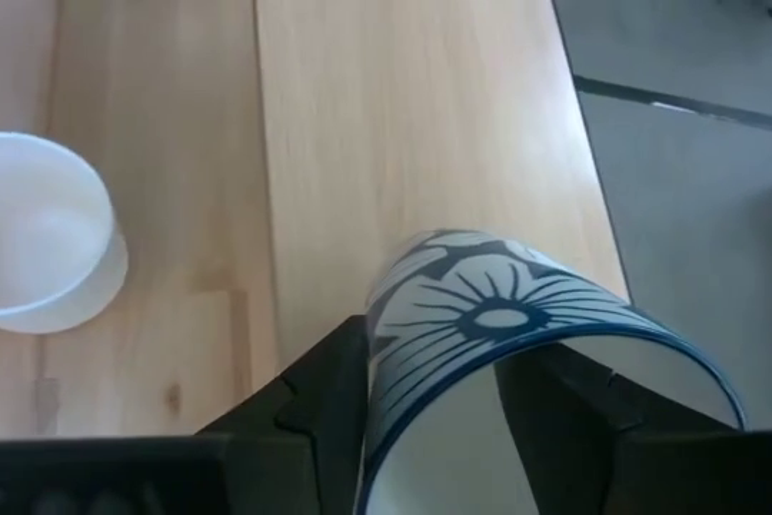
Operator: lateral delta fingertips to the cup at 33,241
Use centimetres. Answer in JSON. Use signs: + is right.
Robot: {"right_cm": -23.4}
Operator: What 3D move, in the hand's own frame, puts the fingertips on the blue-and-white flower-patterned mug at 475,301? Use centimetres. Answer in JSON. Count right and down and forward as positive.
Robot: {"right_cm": 0.6, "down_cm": -1.3, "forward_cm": -0.9}
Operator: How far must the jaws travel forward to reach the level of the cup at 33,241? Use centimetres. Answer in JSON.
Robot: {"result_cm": 17.0}
